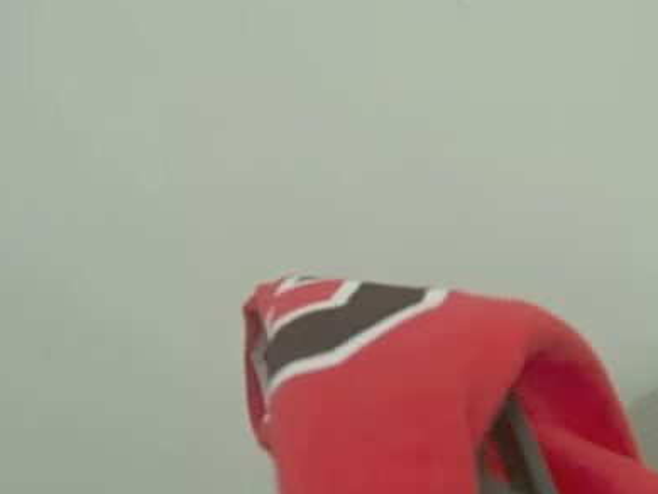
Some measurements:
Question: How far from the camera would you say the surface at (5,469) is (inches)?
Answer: About 26.4 inches

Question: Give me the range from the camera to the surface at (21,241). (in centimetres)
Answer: About 61.5 centimetres

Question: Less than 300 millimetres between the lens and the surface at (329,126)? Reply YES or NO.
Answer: NO

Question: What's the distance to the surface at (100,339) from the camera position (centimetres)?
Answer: About 63.4 centimetres

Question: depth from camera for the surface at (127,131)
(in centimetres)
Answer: About 58.9 centimetres

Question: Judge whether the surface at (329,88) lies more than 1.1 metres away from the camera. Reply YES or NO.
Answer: NO

